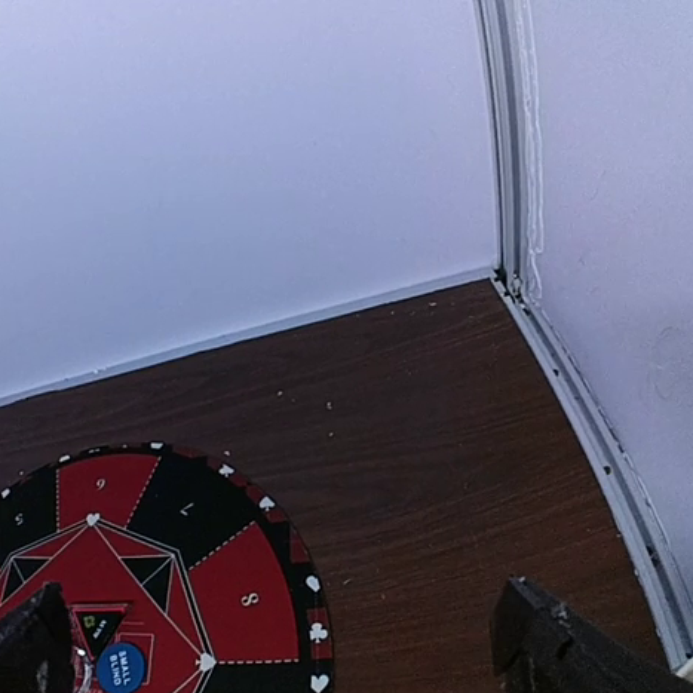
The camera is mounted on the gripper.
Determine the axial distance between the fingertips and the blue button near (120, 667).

156 mm.

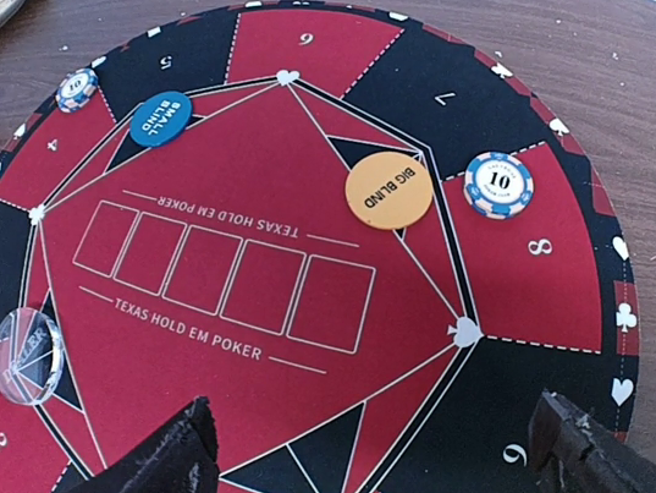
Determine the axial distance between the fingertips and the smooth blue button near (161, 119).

199 mm.

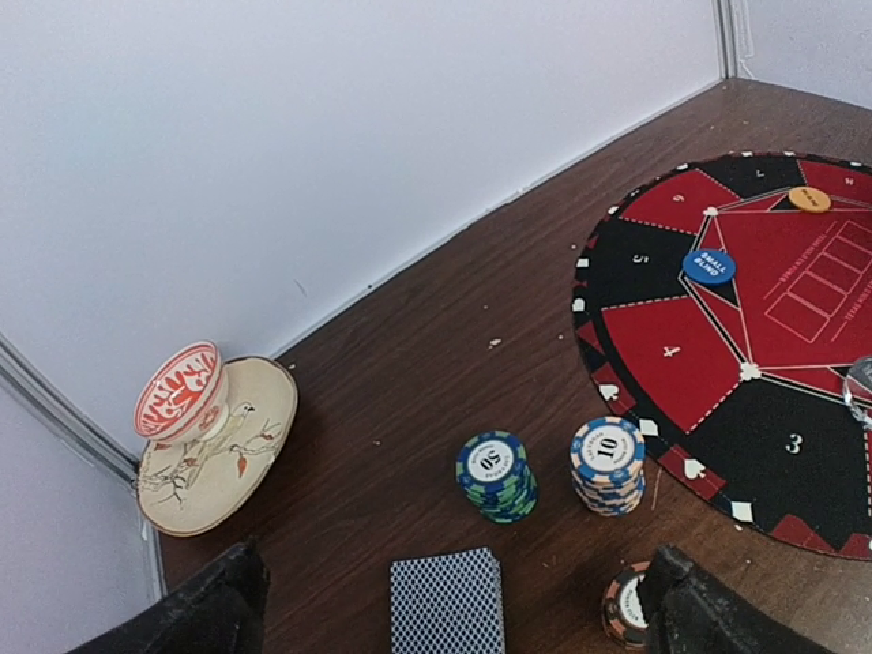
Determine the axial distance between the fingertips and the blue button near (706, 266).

286 mm.

